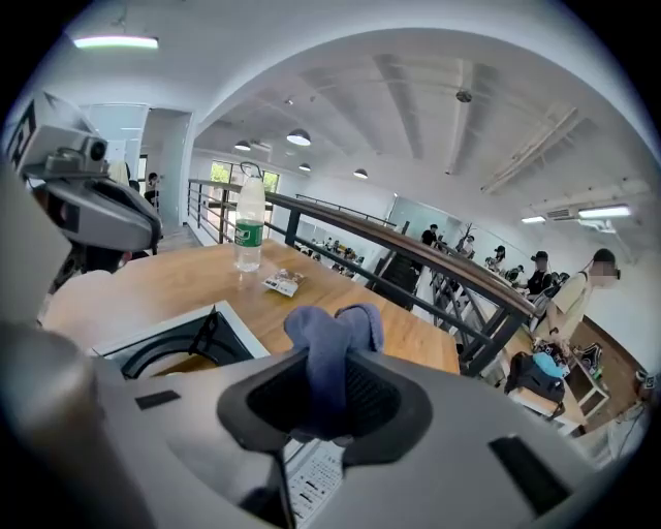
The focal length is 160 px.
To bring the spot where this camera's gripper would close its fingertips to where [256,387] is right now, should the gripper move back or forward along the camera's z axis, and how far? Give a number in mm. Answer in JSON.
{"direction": "back", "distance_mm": 53}

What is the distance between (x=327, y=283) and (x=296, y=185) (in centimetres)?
726.1

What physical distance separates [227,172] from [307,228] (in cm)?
385.2

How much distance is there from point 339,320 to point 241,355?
0.526ft

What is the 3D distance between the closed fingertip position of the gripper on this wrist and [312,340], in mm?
14

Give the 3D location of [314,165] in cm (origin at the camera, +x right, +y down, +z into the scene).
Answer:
(-65.7, -443.0, 581.4)

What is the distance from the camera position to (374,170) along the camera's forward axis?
16.453 ft

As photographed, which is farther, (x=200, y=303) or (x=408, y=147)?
(x=408, y=147)

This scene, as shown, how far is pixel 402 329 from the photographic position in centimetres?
44.8

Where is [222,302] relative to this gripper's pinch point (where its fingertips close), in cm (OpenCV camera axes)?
(-18.8, 0.4, 14.0)

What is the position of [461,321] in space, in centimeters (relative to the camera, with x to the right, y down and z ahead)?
(57.3, 22.3, 54.4)

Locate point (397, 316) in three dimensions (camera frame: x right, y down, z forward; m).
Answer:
(0.231, 0.158, 0.501)

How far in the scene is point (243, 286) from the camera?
422 mm

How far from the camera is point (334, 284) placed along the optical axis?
58.0 cm

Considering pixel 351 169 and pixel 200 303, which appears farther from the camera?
pixel 351 169

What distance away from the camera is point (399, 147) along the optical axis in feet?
12.508

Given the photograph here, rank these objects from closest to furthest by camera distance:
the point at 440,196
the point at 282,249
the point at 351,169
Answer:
the point at 282,249 < the point at 440,196 < the point at 351,169

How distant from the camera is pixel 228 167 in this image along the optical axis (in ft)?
14.532

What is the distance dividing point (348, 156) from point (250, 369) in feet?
22.241

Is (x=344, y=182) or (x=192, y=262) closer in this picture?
(x=192, y=262)

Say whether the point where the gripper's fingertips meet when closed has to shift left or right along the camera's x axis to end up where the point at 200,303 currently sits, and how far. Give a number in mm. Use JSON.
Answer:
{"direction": "left", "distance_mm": 313}

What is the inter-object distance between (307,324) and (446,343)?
0.563 m

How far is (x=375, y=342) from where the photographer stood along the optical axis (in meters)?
0.110

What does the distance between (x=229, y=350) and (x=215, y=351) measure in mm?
19

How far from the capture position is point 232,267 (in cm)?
49.3

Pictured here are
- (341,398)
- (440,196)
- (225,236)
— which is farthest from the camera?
(440,196)

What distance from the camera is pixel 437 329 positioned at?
49.0 centimetres
